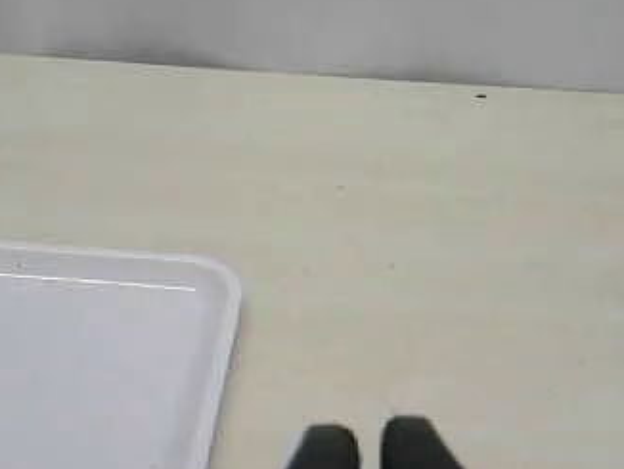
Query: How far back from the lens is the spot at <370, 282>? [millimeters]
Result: 470 millimeters
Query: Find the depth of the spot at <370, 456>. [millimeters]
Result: 116 millimeters
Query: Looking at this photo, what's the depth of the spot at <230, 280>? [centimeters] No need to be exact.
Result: 45 centimeters
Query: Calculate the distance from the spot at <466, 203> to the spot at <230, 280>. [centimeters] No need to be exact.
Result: 16 centimeters
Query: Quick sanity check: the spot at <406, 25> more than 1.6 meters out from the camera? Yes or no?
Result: no
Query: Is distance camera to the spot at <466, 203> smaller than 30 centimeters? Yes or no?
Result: no
